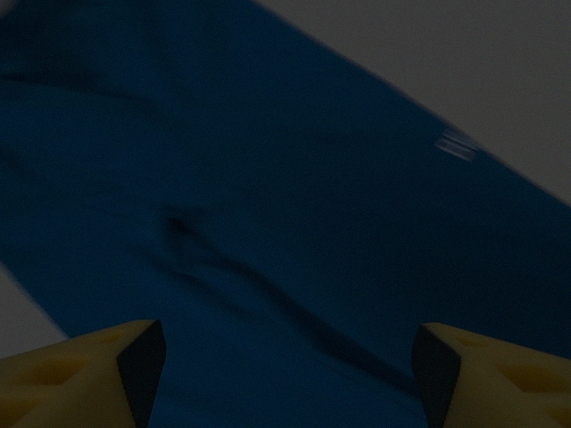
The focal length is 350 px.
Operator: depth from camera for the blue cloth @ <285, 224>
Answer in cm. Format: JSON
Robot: {"estimate_cm": 20.4}
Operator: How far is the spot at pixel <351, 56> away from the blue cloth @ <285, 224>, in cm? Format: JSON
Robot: {"estimate_cm": 11.5}
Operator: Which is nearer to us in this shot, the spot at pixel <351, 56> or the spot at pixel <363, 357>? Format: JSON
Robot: {"estimate": "spot at pixel <363, 357>"}
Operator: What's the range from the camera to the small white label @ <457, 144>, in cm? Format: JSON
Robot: {"estimate_cm": 19.4}
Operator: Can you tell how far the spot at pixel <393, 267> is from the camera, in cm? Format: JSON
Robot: {"estimate_cm": 18.8}
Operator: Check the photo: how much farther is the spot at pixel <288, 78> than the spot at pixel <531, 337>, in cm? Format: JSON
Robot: {"estimate_cm": 5.0}
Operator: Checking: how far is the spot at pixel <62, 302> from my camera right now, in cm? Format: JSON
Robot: {"estimate_cm": 22.2}
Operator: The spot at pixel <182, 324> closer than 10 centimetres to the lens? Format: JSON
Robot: {"estimate": false}
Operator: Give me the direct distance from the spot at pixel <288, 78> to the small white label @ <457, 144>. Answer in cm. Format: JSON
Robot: {"estimate_cm": 10.8}
